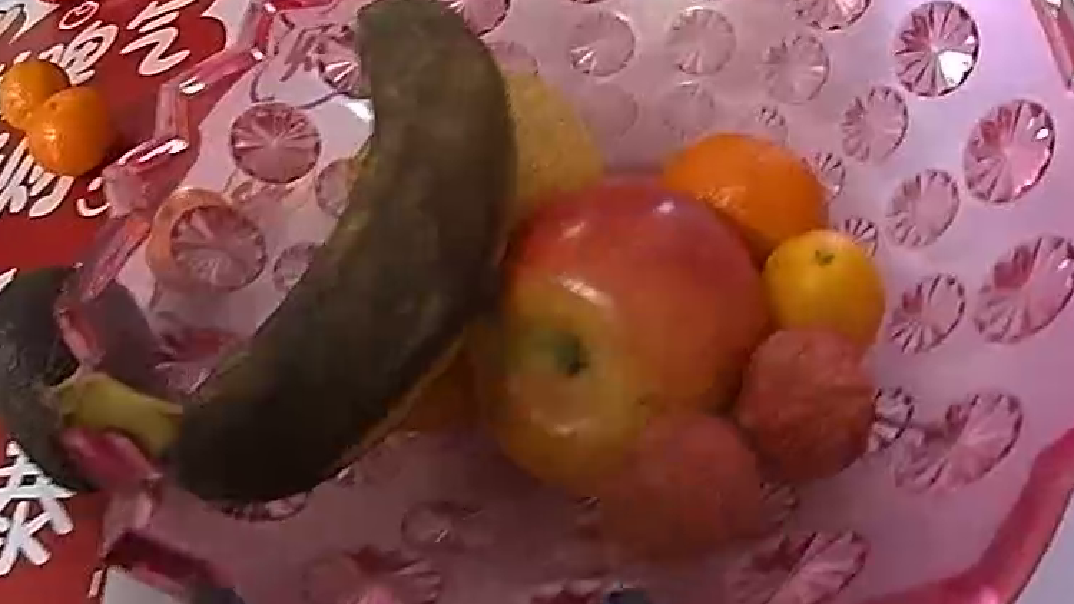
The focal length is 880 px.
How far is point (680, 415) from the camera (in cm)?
16.2
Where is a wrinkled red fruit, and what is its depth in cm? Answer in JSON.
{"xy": [690, 493], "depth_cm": 15.7}
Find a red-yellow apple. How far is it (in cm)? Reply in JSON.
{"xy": [635, 305], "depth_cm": 17.3}
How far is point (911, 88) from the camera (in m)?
0.208
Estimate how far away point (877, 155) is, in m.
0.216
